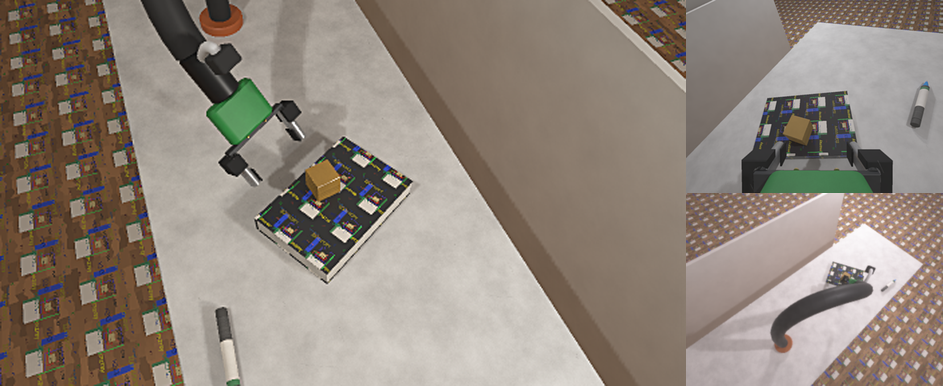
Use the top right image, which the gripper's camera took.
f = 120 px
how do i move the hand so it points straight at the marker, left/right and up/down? 234 mm right, 48 mm up.
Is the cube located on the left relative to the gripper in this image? Yep.
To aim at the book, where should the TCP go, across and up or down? 14 mm right, 21 mm up.
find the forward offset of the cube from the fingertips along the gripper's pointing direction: 58 mm.
